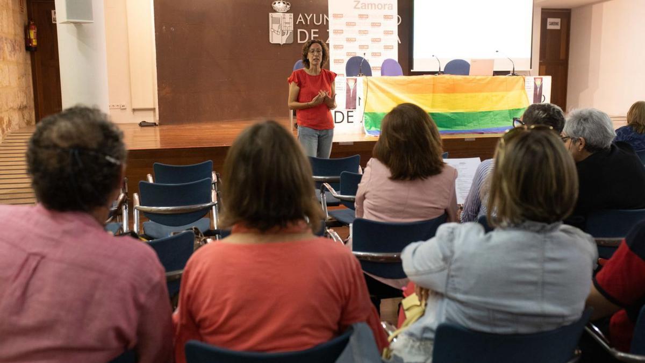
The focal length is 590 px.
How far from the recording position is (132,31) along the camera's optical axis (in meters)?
9.66

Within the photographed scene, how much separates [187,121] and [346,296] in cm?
901

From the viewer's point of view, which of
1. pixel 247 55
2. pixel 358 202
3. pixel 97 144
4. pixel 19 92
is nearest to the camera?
pixel 97 144

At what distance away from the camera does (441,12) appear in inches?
424

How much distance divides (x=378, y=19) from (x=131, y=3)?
159 inches

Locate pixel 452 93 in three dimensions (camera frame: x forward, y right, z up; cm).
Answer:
(738, 163, 110)

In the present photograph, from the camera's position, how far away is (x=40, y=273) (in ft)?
4.25

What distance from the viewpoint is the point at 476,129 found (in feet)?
24.5

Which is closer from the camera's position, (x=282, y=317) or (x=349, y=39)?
(x=282, y=317)

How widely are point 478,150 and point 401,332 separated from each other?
5.97 meters

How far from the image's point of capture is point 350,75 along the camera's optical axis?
8.84m

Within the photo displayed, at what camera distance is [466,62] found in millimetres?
9586

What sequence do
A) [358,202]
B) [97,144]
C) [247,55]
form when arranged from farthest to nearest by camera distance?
1. [247,55]
2. [358,202]
3. [97,144]

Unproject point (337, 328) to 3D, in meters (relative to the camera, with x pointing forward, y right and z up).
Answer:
(1.47, 0.04, -0.37)

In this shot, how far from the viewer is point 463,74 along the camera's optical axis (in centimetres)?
945

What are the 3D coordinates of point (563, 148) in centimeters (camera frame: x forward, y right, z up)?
(152, 62, 9)

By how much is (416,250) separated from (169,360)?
0.68 m

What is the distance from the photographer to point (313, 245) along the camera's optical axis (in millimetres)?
1433

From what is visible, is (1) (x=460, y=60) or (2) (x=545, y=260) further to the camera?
(1) (x=460, y=60)

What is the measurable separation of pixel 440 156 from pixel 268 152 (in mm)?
1417

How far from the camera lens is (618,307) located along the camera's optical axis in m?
1.80

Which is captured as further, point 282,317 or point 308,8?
point 308,8

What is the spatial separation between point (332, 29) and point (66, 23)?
16.1ft
